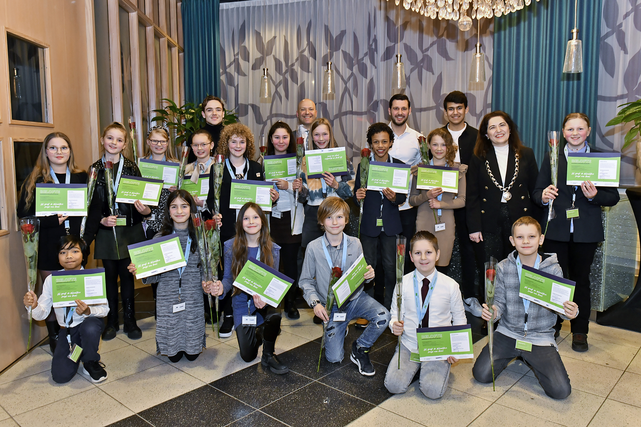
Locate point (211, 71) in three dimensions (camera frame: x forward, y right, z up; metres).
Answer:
(7.36, -1.75, 2.28)

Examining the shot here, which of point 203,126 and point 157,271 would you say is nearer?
point 157,271

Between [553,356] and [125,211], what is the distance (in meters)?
3.06

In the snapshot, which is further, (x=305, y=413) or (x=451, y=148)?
(x=451, y=148)

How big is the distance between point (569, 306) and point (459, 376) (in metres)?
0.80

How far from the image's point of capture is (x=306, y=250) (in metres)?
3.26

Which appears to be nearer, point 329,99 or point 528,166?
point 528,166

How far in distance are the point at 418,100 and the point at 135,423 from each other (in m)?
5.54

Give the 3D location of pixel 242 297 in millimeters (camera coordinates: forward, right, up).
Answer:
(3074, -524, -561)

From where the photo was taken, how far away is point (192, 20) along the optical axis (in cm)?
731

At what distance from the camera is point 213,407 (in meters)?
2.45

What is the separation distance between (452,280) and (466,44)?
4.60 m

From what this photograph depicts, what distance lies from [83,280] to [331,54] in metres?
5.27

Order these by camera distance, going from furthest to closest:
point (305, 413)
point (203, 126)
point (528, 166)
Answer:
point (203, 126) → point (528, 166) → point (305, 413)

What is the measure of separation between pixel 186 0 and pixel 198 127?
10.00 ft

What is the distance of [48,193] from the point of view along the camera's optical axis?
3.01m

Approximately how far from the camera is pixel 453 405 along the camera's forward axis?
2467mm

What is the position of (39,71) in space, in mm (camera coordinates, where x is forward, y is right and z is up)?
(3484, -2135, 1077)

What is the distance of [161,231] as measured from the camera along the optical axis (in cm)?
312

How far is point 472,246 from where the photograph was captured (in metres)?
3.79

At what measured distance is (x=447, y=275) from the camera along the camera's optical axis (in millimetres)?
4250

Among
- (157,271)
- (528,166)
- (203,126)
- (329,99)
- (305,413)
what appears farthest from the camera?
(329,99)

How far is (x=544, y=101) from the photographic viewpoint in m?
5.78
